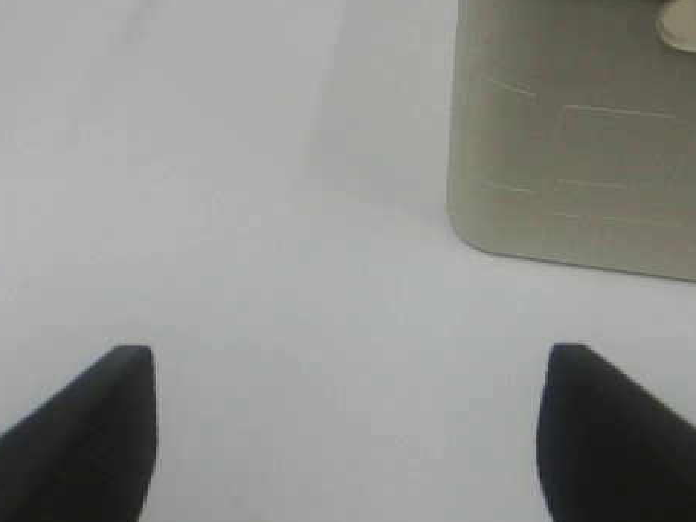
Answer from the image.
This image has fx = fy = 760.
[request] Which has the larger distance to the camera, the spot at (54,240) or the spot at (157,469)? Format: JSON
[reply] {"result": "spot at (54,240)"}
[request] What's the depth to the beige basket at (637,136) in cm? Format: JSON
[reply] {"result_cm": 33.1}
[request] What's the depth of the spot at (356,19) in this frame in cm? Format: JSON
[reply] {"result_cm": 55.6}
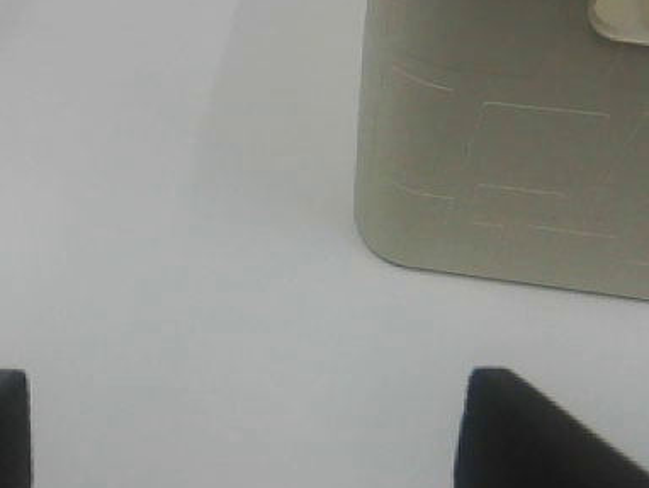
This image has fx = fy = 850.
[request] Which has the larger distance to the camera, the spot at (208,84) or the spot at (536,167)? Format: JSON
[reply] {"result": "spot at (208,84)"}
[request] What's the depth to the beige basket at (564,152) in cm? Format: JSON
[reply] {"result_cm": 35.1}
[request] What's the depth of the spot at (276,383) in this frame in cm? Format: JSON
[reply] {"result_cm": 39.5}
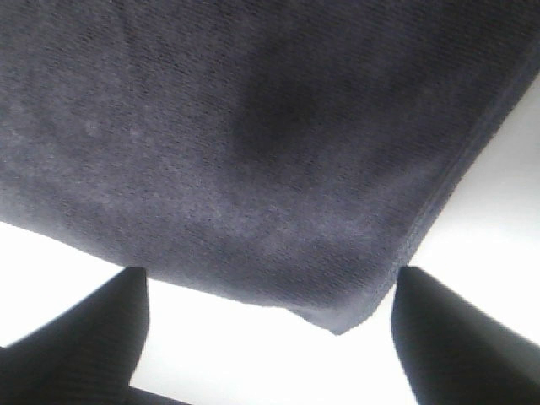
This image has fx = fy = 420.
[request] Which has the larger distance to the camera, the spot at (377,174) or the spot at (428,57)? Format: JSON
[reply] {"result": "spot at (377,174)"}
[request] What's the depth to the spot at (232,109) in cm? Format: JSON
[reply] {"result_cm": 15.0}
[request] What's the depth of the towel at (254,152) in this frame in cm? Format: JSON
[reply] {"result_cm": 15.9}
